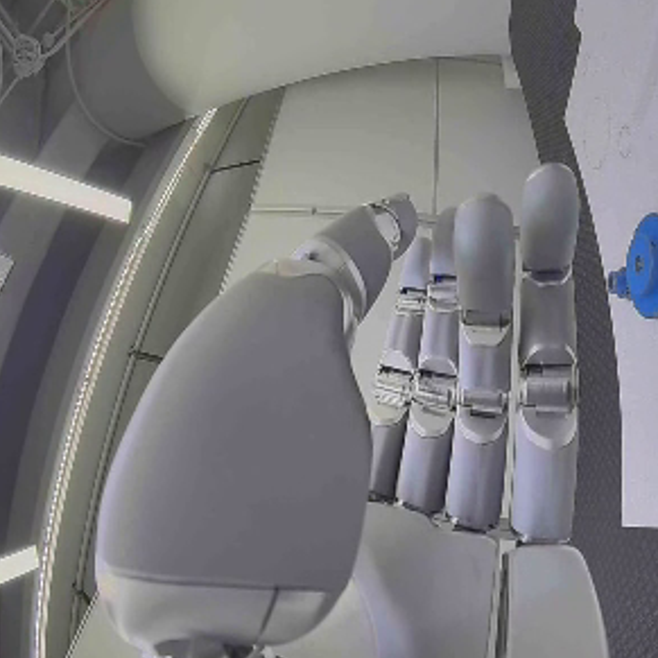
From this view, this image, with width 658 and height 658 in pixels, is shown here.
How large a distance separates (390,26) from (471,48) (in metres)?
0.382

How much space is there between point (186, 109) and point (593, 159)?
180.3 centimetres

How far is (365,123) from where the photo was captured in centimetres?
140.0

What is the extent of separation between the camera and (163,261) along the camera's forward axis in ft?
5.343

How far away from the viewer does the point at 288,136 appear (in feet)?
4.933

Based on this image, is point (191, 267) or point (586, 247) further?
point (191, 267)

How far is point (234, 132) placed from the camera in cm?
191.3

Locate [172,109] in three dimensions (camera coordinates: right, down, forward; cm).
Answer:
(-87.9, -97.5, 141.2)

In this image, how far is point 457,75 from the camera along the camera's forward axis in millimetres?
1374

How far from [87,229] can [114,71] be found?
704mm

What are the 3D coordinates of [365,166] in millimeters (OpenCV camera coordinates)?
(162, -594, 1308)

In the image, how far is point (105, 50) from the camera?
1.040 meters

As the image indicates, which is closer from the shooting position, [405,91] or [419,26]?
[419,26]

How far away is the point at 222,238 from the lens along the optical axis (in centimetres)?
159.5

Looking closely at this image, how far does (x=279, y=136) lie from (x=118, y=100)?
946 mm

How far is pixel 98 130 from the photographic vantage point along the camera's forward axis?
4.417 ft

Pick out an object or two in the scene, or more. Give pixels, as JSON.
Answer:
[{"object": "gear", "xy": [650, 261]}]

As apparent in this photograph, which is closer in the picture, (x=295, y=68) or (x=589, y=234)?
(x=589, y=234)
